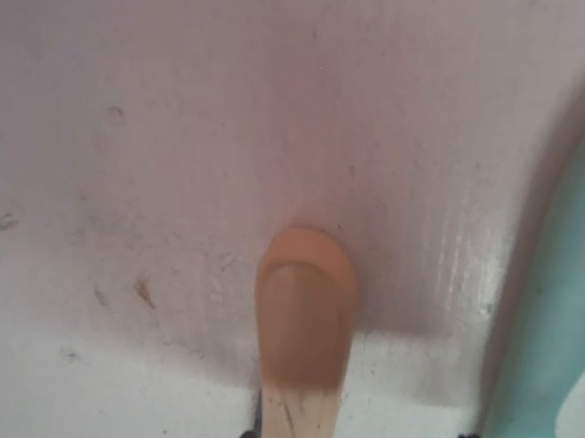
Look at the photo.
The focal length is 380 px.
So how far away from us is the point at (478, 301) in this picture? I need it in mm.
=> I'd say 83 millimeters.
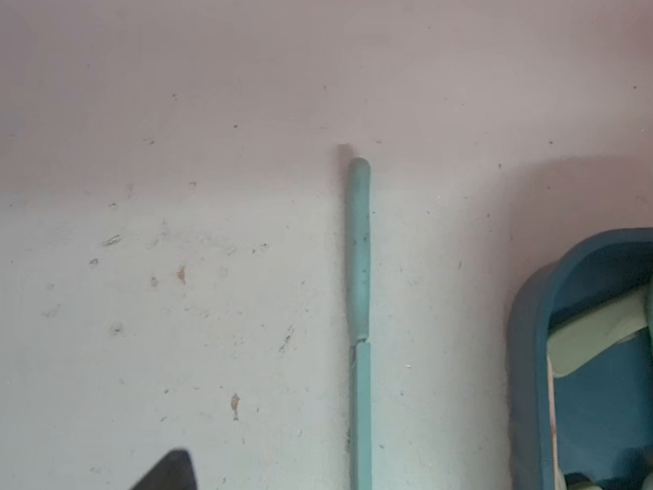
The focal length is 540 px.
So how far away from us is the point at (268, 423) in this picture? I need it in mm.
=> I'd say 274 millimeters.
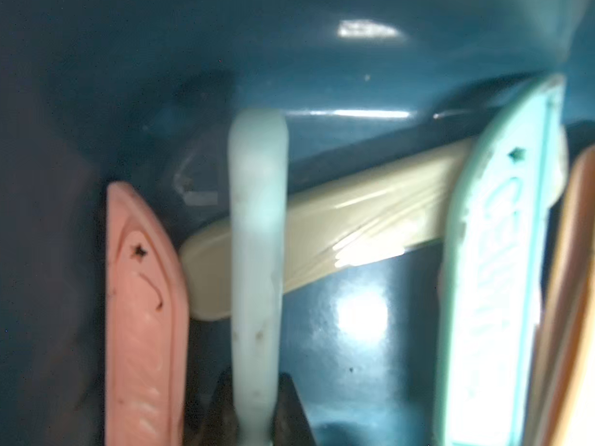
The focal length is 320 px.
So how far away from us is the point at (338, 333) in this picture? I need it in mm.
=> I'd say 97 millimeters.
